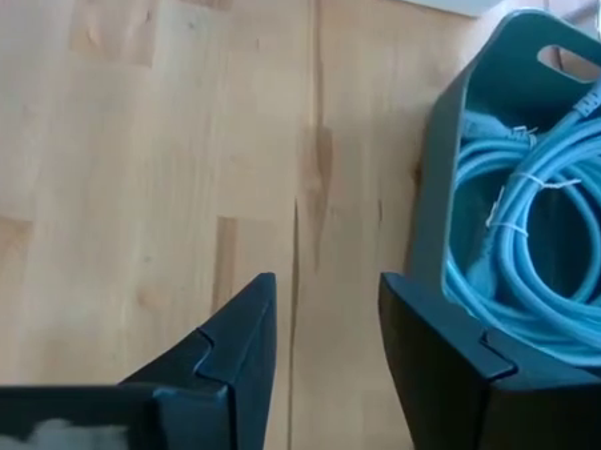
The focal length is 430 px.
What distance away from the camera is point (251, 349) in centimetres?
7.0

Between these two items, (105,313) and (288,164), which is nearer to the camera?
(105,313)

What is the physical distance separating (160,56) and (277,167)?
0.295ft

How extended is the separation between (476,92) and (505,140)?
0.040 metres

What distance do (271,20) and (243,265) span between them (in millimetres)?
155

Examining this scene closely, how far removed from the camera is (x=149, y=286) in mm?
214

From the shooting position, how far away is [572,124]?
0.259 metres

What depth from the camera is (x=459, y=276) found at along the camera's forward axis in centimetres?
24.3

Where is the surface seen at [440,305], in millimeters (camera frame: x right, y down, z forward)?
(28, 16, 88)

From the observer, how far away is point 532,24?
24.2 cm

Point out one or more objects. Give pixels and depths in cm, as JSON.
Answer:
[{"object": "blue bin", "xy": [565, 213], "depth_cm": 28.8}]

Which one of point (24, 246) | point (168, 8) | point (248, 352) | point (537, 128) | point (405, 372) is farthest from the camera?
point (537, 128)

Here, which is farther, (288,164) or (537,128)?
(537,128)

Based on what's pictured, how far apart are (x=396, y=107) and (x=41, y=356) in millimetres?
248

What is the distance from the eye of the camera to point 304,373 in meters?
0.232

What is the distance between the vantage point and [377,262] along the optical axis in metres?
0.261

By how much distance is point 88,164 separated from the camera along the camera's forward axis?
21.5 cm

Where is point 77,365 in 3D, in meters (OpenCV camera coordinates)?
(-0.102, 0.064, 0.196)
